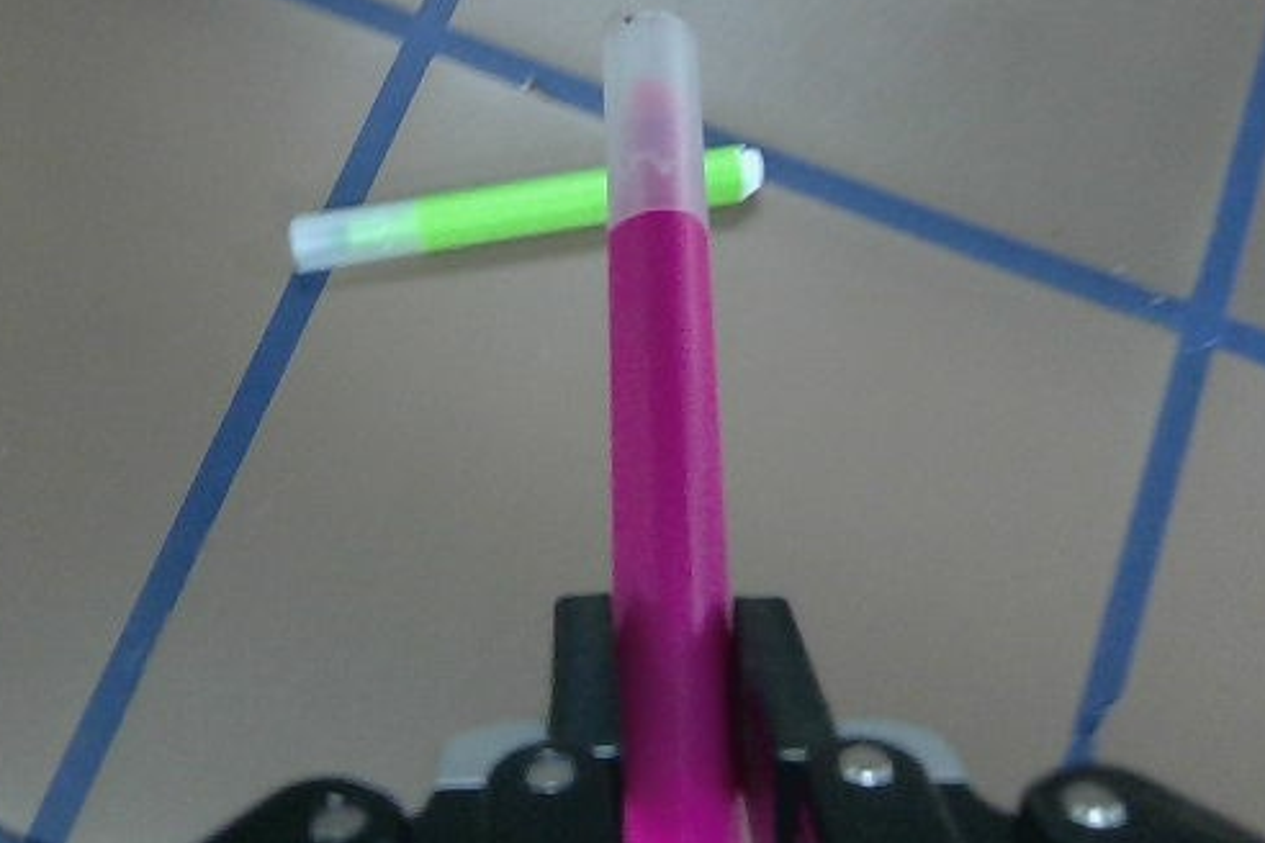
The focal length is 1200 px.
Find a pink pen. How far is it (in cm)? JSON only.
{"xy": [672, 605], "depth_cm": 14.5}
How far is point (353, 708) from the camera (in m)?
0.335
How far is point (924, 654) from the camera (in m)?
0.337
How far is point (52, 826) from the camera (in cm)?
32.8
